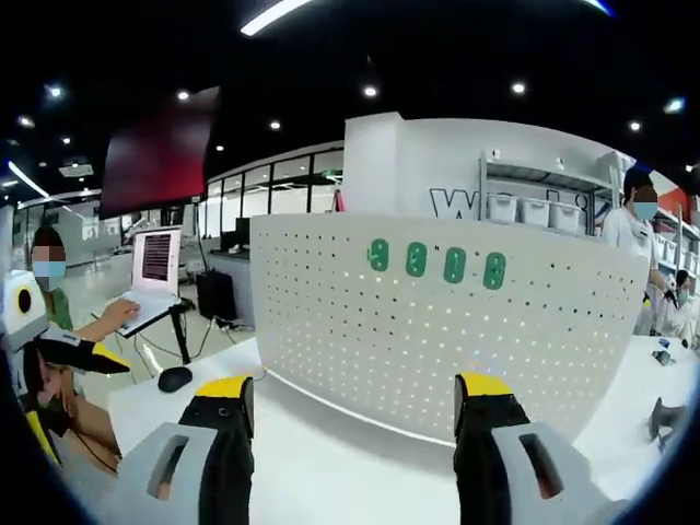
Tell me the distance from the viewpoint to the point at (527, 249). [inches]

Roughly 8.6 inches.

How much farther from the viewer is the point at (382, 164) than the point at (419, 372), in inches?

Roughly 85.0 inches.

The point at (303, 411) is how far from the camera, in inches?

Roughly 15.3 inches.

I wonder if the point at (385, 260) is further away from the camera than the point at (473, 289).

Yes.

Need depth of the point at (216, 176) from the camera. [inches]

Roughly 200.0 inches.

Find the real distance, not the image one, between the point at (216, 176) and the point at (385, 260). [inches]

Roughly 258.9 inches.

